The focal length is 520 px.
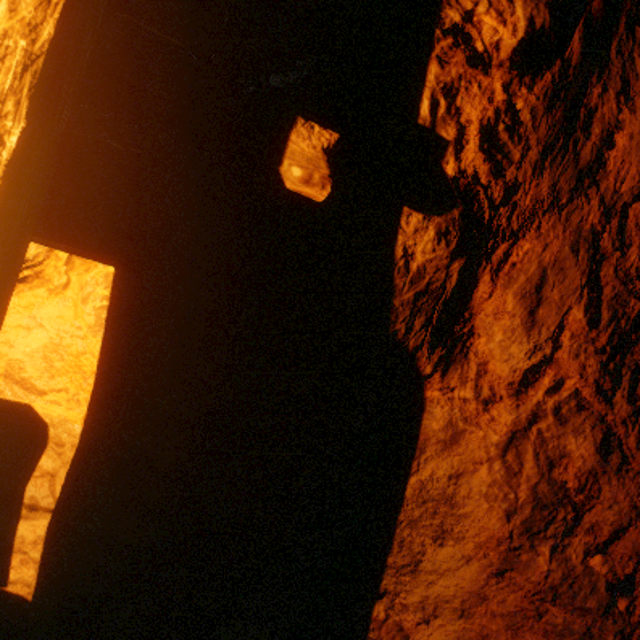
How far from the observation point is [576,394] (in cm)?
229

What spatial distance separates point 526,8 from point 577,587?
2.24 meters

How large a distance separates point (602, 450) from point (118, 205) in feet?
7.28

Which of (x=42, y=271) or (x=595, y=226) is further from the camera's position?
(x=595, y=226)

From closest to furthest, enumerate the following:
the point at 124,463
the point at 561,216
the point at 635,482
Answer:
1. the point at 124,463
2. the point at 561,216
3. the point at 635,482

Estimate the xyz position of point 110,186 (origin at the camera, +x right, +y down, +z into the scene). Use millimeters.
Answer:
(-437, -279, 1017)

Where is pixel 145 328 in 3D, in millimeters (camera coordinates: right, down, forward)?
(-525, 21, 1500)

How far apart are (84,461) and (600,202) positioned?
2.11 m

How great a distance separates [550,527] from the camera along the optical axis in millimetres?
2304

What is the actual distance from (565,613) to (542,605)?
0.35 feet

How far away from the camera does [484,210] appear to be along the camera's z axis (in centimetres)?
178

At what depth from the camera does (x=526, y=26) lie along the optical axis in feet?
5.15

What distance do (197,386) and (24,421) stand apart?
58cm

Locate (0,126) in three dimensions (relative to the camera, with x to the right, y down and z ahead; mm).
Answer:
(-476, -289, 707)

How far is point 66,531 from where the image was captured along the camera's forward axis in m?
1.62

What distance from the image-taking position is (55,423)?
63.2 inches

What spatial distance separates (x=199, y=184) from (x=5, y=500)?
1204 mm

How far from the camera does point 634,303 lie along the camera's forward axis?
2.30m

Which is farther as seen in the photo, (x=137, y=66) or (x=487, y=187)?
(x=487, y=187)

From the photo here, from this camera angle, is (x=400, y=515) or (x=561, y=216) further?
(x=400, y=515)

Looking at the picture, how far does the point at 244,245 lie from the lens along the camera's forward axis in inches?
59.0

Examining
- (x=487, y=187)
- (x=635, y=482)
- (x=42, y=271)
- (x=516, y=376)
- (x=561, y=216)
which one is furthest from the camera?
(x=635, y=482)

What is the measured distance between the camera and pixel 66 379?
5.18 ft
